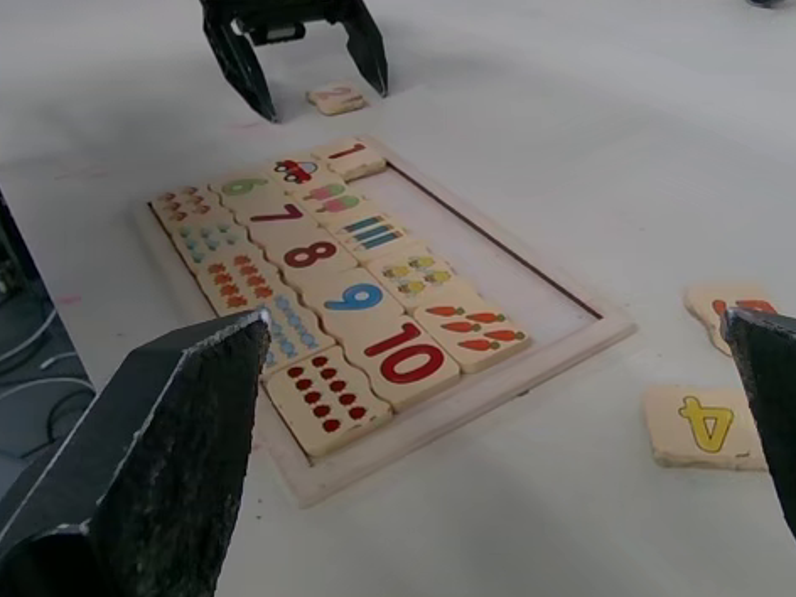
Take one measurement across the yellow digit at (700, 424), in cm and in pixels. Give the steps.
Physical size ~ 1.3 cm
Edge pixels: (684, 419), (727, 434)
Size in pixels = sqrt((727 - 684)**2 + (434 - 419)**2) = 46 px
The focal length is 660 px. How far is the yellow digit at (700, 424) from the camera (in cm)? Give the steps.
Depth = focal length * physical size / size in pixels = 660 * 1.3 / 46 = 18.7 cm
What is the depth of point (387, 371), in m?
0.214
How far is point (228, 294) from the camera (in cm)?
25.1
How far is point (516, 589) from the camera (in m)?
0.158
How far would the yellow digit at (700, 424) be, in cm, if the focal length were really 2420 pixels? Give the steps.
Depth = focal length * physical size / size in pixels = 2420 * 1.3 / 46 = 68.4 cm
